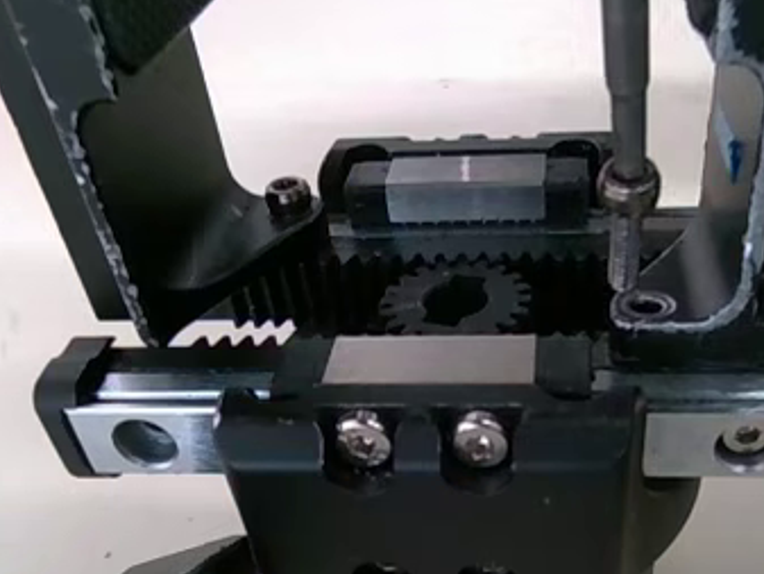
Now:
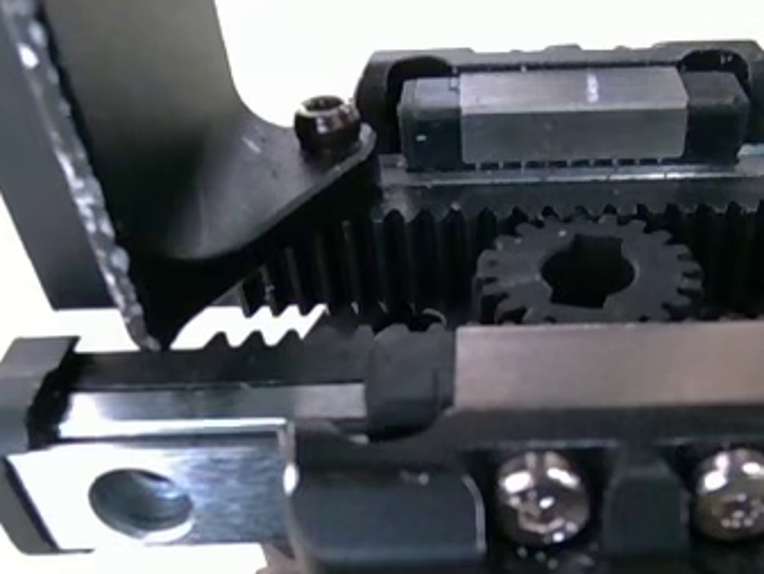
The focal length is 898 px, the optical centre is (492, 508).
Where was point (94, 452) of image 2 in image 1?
[116, 409]
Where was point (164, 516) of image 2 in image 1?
[161, 454]
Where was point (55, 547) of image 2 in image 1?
[93, 472]
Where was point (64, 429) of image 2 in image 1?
[100, 395]
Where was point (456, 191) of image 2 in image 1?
[381, 242]
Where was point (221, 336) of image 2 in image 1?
[203, 339]
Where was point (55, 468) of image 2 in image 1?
[92, 418]
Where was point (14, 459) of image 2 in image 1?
[68, 412]
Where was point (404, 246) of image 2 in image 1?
[342, 280]
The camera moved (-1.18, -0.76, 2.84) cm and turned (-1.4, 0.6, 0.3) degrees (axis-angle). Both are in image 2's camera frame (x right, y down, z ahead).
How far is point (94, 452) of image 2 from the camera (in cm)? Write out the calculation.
Match in image 1: (116, 409)
Lens distortion: small
Corrected for the turn = (116, 409) rotated by (1.4, -0.6, -0.3) degrees = (103, 388)
Shift in y = 388 − 452 = -64 px
Pixels from centre = 388 − 508 = -120 px
Depth = (focal length × move down − pixels from centre × move ahead) / shift = (898 × (-0.76) − (-120) × 2.84) / (-64) = (-682.48 − (-340.8)) / (-64) = -341.68 / (-64) = 5.3 cm
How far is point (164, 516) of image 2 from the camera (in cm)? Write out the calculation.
Match in image 1: (161, 454)
Lens distortion: small
Corrected for the turn = (161, 454) rotated by (1.4, -0.6, -0.3) degrees = (149, 433)
Shift in y = 433 − 516 = -83 px
Pixels from centre = 433 − 508 = -75 px
Depth = (focal length × move down − pixels from centre × move ahead) / shift = (898 × (-0.76) − (-75) × 2.84) / (-83) = (-682.48 − (-213)) / (-83) = -469.48 / (-83) = 5.7 cm
